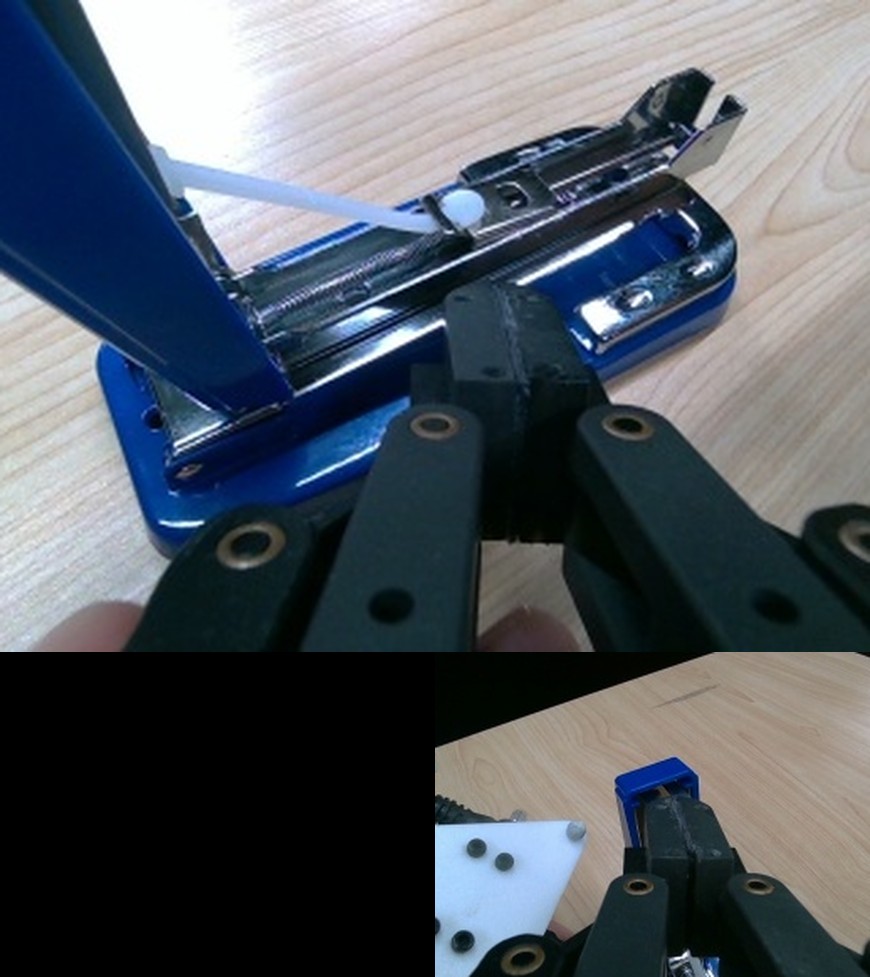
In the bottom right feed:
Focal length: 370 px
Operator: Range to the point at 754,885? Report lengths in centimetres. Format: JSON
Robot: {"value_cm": 7.4}
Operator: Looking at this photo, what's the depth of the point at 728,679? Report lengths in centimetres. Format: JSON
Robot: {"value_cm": 43.1}
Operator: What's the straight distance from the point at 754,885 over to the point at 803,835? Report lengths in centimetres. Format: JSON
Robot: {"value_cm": 20.9}
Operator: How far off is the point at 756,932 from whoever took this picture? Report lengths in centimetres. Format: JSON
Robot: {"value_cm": 6.1}
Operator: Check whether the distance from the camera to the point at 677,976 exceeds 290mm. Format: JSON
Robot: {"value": false}
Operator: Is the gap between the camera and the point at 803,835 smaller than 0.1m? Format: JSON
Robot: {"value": false}
